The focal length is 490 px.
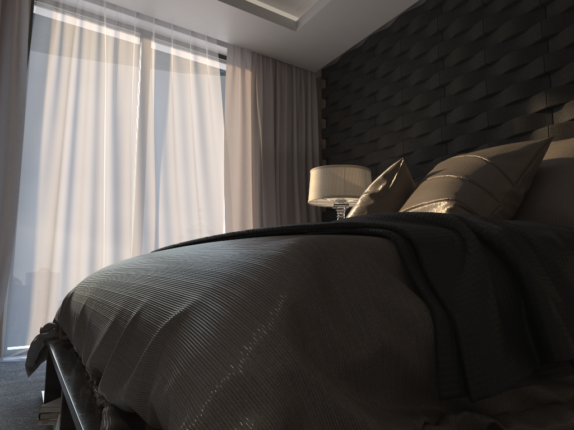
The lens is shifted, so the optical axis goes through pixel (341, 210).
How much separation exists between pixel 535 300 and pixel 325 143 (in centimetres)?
418

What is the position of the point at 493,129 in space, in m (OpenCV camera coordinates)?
(0.93, -0.50, 3.01)

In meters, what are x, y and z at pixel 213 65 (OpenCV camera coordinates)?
(-1.08, -1.23, 4.20)

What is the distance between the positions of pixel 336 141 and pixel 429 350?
3918mm

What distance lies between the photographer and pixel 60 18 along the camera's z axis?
3433 mm

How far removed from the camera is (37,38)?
3293mm

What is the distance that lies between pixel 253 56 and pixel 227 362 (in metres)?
4.28

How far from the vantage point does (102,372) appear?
97 cm

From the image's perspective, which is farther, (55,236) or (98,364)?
(55,236)

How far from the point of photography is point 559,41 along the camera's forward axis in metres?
2.65

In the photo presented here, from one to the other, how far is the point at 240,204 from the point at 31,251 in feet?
5.12

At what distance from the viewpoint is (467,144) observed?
3124mm

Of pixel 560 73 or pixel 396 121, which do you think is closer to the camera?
pixel 560 73

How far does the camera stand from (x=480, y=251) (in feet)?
2.47

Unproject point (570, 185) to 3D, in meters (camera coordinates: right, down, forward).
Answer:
(0.83, -0.09, 1.78)

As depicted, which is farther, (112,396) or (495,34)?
(495,34)

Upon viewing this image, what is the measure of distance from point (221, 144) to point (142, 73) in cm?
81

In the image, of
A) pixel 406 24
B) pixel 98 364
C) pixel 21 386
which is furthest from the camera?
pixel 406 24

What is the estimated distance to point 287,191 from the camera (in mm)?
4470

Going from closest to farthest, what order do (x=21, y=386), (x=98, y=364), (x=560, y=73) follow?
(x=98, y=364) < (x=21, y=386) < (x=560, y=73)

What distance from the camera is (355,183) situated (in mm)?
3285

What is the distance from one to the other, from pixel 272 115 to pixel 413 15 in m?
1.51

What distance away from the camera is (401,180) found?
209cm
